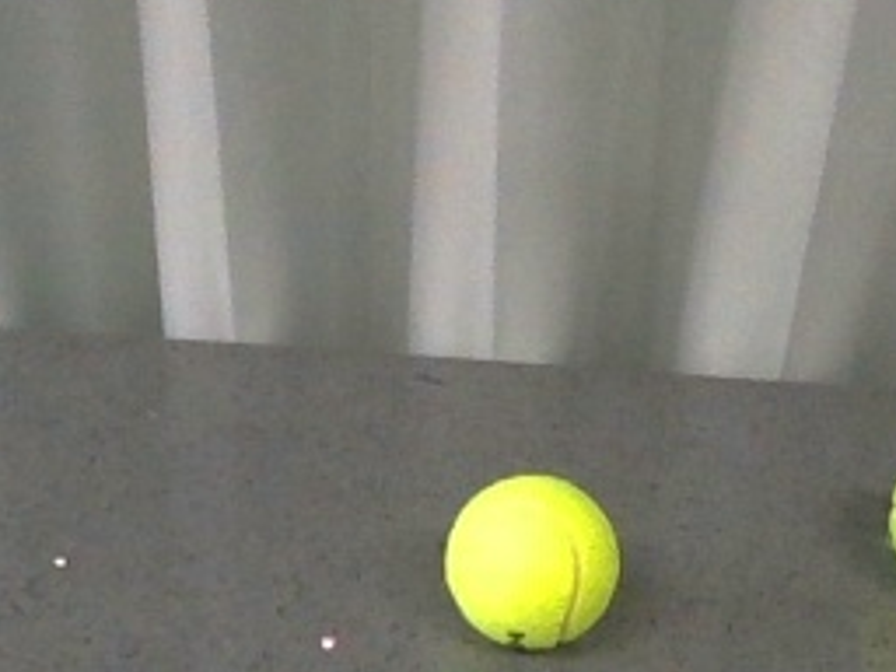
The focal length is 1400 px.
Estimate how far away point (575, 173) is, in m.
0.715
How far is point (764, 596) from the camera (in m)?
0.596
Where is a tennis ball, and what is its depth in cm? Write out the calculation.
Position in the image: (530, 565)
Edges: (472, 623), (593, 501)
Span in pixels = √((593 - 472)² + (623 - 501)²) = 172 px
Real span ≈ 6.6 cm
Depth = focal length × real span / span in pixels = 1400 × 6.6 / 172 = 53.7 cm
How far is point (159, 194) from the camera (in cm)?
73.7
